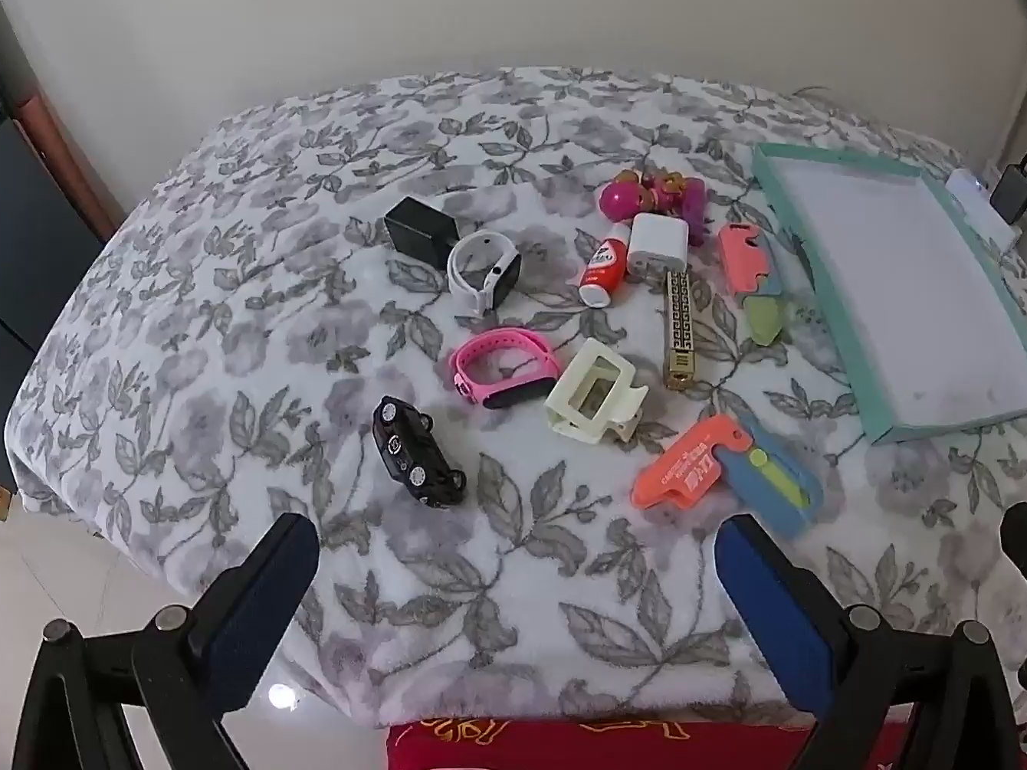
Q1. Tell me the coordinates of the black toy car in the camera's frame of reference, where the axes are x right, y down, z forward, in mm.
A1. (-53, 38, 239)

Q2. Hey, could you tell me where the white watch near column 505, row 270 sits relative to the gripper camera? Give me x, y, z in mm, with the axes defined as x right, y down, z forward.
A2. (-5, -74, 302)

